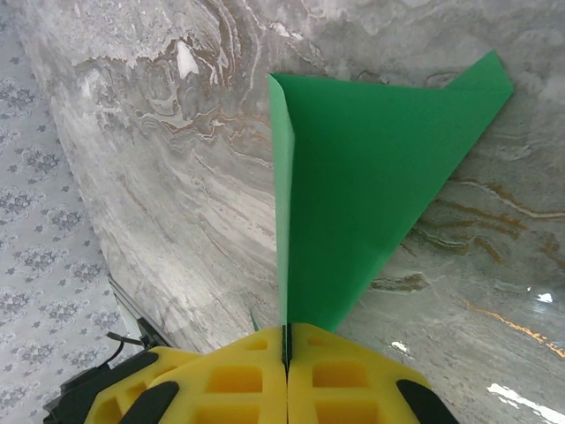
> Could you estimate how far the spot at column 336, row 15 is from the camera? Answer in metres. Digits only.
0.102
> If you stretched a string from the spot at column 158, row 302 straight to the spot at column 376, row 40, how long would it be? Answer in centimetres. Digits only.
41.1
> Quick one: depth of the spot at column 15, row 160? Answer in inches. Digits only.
23.6
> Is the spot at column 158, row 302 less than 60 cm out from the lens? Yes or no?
Yes
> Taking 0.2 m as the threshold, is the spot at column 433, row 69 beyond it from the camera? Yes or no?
No
